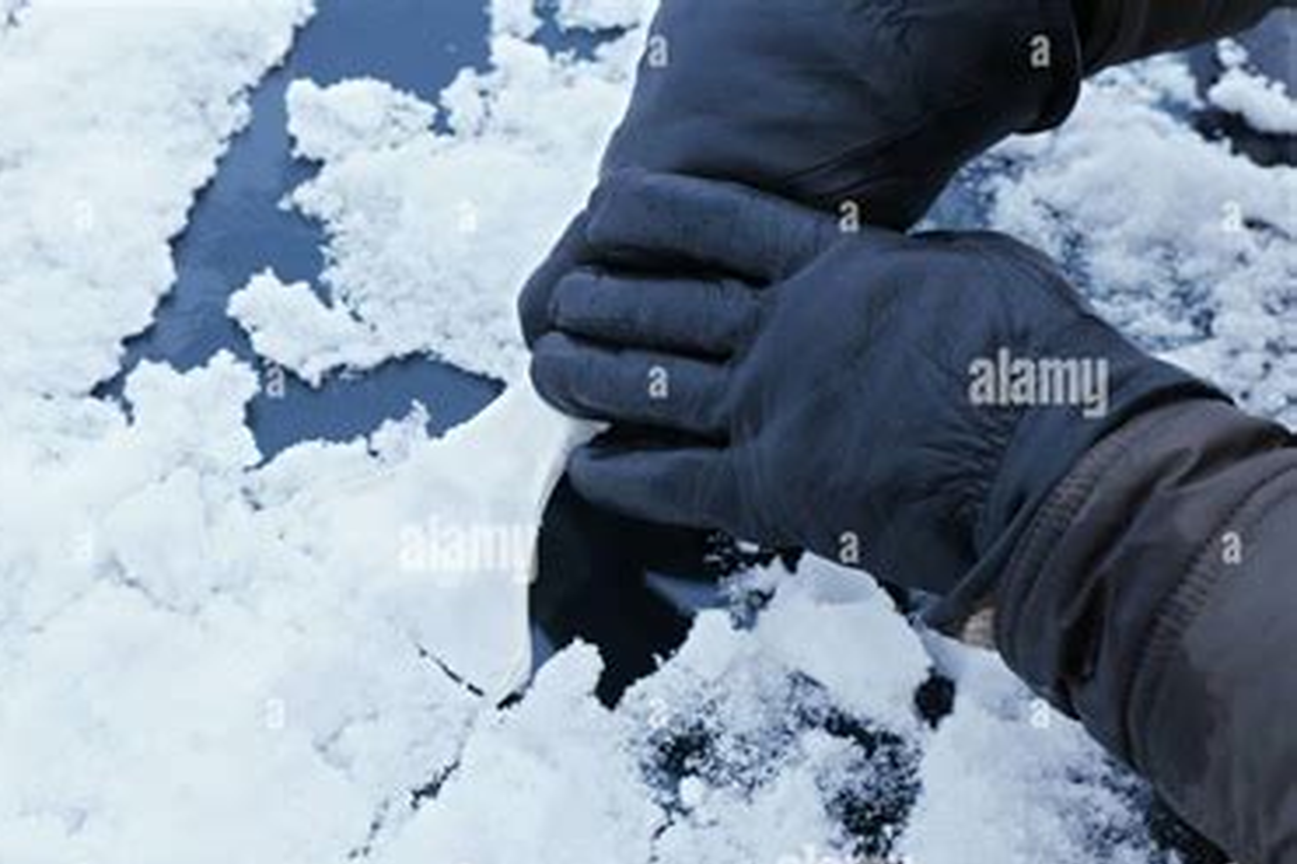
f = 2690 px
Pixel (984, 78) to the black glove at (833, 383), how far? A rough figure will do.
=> 5 inches
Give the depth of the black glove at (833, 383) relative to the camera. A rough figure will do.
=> 30 inches
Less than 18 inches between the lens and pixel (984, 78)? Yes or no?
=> no
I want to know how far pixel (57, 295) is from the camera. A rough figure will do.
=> 34 inches
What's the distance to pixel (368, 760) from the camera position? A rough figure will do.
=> 31 inches
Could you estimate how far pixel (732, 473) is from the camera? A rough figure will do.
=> 31 inches
